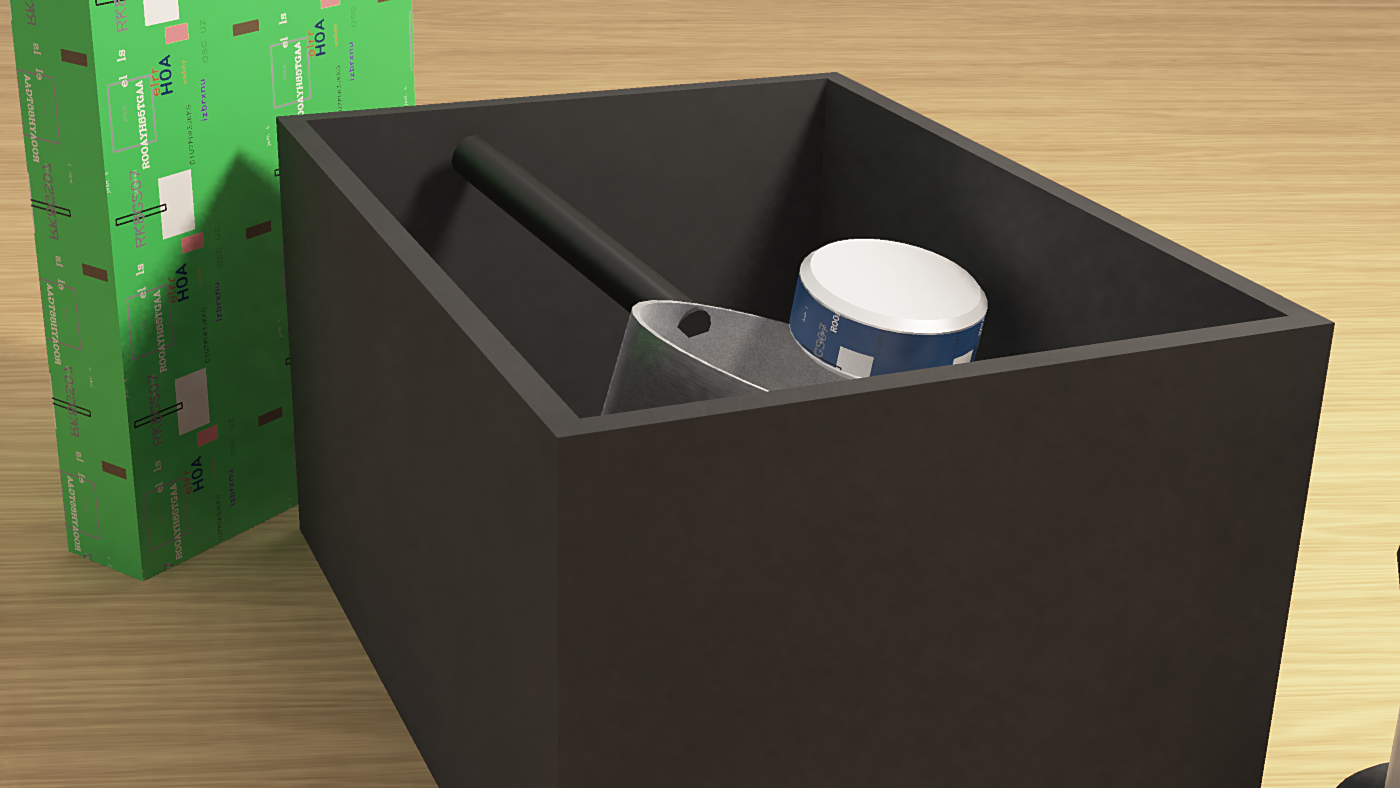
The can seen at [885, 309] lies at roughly 0.86 m from the camera.
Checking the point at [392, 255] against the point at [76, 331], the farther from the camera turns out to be the point at [76, 331].
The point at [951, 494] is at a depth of 0.68 m.
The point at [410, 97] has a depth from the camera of 1.06 m.
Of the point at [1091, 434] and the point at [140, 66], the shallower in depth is the point at [1091, 434].
